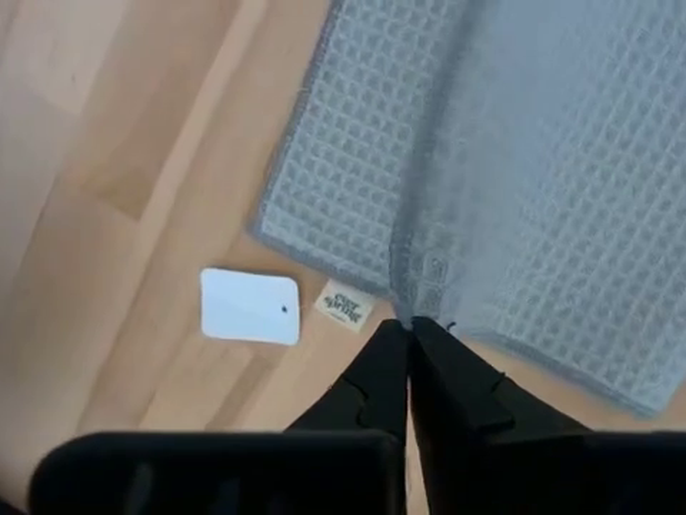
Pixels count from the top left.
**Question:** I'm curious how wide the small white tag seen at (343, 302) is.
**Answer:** 0.7 inches

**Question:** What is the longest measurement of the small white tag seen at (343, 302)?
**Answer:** 1.0 inches

